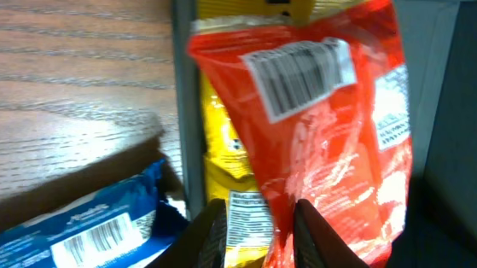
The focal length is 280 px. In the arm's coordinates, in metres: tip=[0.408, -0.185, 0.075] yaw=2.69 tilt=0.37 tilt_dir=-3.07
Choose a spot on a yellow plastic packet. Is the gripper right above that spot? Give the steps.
Yellow plastic packet: pixel (217, 141)
Spot straight below the gripper: (225, 158)
Error right in the image ≈ -0.004 m
Error up in the image ≈ 0.010 m
Image right, in the arm's axes = (cos(yaw), sin(yaw)) = (cos(2.69), sin(2.69)) = (-0.900, 0.436)
Image up, in the arm's axes = (-sin(yaw), cos(yaw)) = (-0.436, -0.900)
Move = error right × image right + error up × image up = -0.004 × (-0.900, 0.436) + 0.010 × (-0.436, -0.900) = (-0.001, -0.011) m
Target = tip + move = (0.408, -0.185) + (-0.001, -0.011) = (0.407, -0.196) m
Length of the move = √((-0.001)² + (-0.011)²) = 0.011 m
Lined up (within 0.02 m)? 0.011 < 0.02, so yes
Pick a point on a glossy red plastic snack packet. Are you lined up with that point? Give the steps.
Glossy red plastic snack packet: pixel (323, 148)
Spot straight below the gripper: (225, 158)
Error right in the image ≈ 0.026 m
Error up in the image ≈ 0.020 m
Image right, in the arm's axes = (cos(yaw), sin(yaw)) = (cos(2.69), sin(2.69)) = (-0.900, 0.436)
Image up, in the arm's axes = (-sin(yaw), cos(yaw)) = (-0.436, -0.900)
Move = error right × image right + error up × image up = 0.026 × (-0.900, 0.436) + 0.020 × (-0.436, -0.900) = (-0.032, -0.007) m
Target = tip + move = (0.408, -0.185) + (-0.032, -0.007) = (0.376, -0.192) m
Length of the move = √((-0.032)² + (-0.007)²) = 0.033 m
Lined up (within 0.02 m)? 0.033 ≥ 0.02, so no
